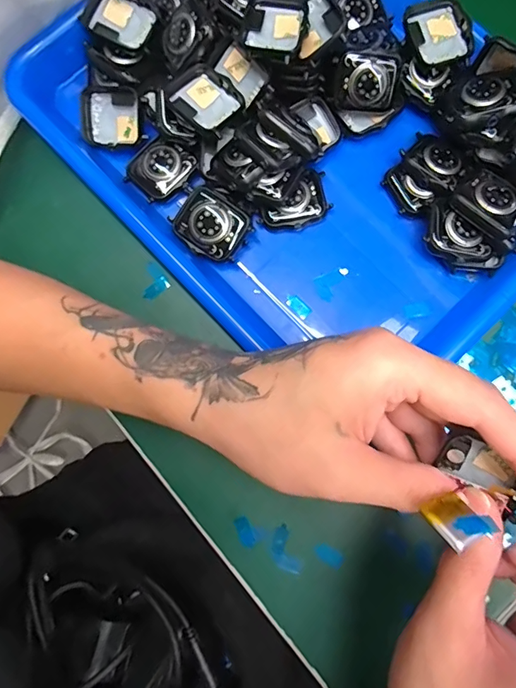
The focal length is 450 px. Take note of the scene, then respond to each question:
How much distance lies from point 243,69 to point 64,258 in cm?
17.6

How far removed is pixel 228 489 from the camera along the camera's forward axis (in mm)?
280

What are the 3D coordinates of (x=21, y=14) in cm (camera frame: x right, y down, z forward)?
(-14.3, -20.2, 26.9)

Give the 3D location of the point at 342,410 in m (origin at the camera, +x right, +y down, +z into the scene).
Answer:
(0.033, 0.025, 0.171)

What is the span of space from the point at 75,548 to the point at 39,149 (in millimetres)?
308

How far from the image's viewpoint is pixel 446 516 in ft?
0.564

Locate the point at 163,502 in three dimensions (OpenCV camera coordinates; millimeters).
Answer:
(-82, 139, 426)

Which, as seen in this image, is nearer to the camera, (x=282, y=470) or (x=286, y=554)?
(x=282, y=470)

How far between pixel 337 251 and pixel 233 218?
7.0 cm

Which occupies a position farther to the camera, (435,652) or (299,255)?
(299,255)

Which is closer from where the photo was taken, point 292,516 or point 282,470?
point 282,470

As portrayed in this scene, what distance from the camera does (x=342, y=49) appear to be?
0.255 meters

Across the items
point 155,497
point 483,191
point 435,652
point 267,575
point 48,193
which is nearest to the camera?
point 435,652

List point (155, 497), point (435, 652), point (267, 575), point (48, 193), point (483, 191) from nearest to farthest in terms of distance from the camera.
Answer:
1. point (435, 652)
2. point (483, 191)
3. point (267, 575)
4. point (48, 193)
5. point (155, 497)

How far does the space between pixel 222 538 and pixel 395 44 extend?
321 millimetres

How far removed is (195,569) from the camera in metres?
0.377

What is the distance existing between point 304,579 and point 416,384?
16.5cm

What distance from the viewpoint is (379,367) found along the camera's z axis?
0.544 ft

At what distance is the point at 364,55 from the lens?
0.835 feet

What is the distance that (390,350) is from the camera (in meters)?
0.167

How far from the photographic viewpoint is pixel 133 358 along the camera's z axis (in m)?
0.207

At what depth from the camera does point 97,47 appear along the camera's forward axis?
292mm

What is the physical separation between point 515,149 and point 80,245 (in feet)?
0.951
